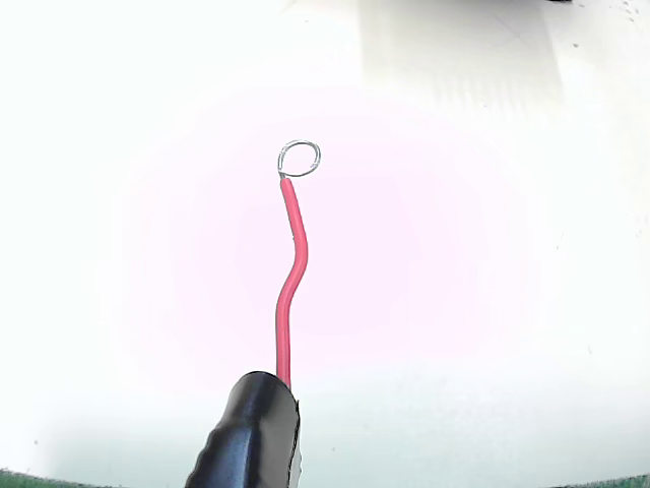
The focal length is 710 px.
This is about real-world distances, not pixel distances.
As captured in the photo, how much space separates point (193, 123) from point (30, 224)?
0.082 meters

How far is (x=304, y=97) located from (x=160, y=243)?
8.6 cm

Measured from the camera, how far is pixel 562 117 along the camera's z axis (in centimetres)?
28.4

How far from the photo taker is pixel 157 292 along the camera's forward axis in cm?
25.1

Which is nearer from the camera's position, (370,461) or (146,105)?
(370,461)

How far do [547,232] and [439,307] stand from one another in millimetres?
54

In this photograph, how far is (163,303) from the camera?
0.818ft

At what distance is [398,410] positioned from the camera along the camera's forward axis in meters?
0.232

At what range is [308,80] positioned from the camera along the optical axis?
0.293 meters

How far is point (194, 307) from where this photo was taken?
0.815 ft

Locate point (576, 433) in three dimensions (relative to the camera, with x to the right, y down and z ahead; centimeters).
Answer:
(8.2, 6.6, 22.7)

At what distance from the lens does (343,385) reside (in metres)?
0.236

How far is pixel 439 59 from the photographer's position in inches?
11.72

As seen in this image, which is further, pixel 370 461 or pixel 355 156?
pixel 355 156

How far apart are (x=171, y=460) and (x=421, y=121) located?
16.5cm

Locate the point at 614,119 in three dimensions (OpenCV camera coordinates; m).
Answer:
(0.120, -0.056, 0.285)

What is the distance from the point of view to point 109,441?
226 millimetres

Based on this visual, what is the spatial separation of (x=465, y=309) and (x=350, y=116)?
0.093m

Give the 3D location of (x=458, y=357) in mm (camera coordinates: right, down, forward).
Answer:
(40, 39, 240)

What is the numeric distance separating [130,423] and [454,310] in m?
0.123
